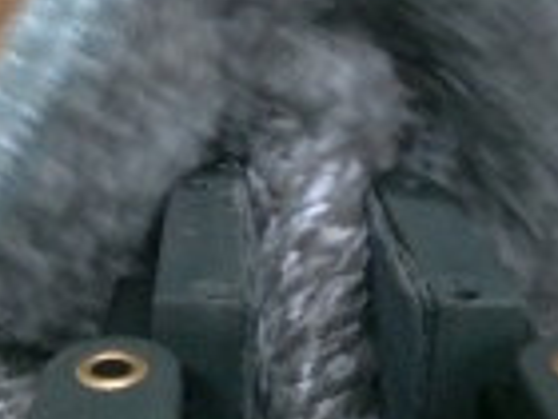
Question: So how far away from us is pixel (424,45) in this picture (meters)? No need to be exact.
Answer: I'd estimate 0.09 meters.

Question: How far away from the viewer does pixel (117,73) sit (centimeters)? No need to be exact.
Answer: It's 8 centimeters away.

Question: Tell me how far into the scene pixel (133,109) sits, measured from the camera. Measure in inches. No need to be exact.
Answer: Close to 3 inches.

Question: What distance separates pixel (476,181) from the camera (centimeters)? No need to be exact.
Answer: Estimated at 9 centimeters.

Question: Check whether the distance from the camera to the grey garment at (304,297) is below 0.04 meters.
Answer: no

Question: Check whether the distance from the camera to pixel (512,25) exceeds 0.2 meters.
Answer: no

